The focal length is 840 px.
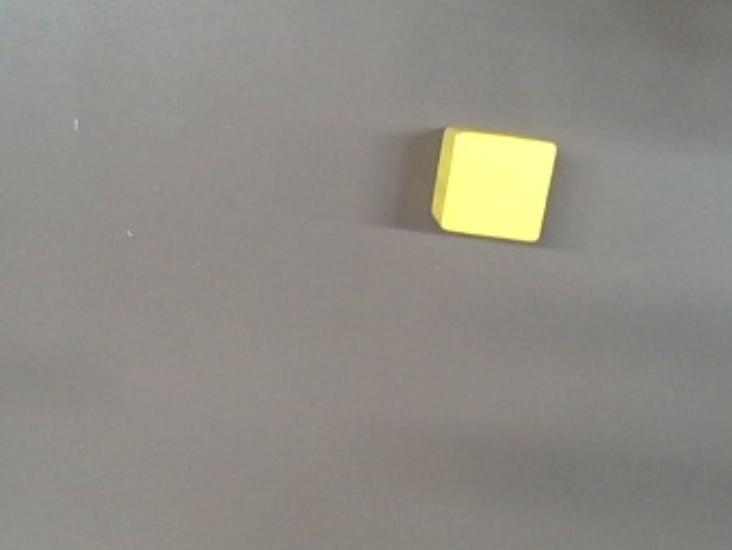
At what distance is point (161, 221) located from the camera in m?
0.476

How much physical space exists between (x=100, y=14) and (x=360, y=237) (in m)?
0.188

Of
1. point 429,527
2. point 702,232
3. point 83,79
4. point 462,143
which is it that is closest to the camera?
point 462,143

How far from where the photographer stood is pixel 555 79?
0.468m

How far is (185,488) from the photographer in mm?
514

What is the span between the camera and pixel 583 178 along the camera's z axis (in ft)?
1.578

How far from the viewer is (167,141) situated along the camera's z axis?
466 millimetres

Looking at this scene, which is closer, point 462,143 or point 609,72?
point 462,143

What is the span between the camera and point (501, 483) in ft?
1.705

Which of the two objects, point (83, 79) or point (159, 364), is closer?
point (83, 79)

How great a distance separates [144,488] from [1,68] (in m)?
0.266

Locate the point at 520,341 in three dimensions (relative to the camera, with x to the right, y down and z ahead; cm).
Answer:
(8.9, 3.9, 50.0)

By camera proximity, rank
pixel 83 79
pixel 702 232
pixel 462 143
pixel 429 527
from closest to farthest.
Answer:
pixel 462 143 → pixel 83 79 → pixel 702 232 → pixel 429 527

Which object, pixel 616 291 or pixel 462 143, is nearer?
pixel 462 143

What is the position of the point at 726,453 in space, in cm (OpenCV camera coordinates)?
(21.3, 10.7, 52.0)

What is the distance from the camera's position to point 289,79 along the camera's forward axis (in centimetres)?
46.2

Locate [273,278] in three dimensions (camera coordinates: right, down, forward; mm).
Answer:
(-54, 2, 486)

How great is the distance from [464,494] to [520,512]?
37 mm

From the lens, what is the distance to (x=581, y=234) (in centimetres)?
48.8

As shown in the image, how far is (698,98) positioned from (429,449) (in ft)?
0.804

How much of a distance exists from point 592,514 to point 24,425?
1.171 ft

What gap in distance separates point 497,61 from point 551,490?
256mm

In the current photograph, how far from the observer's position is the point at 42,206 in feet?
1.546
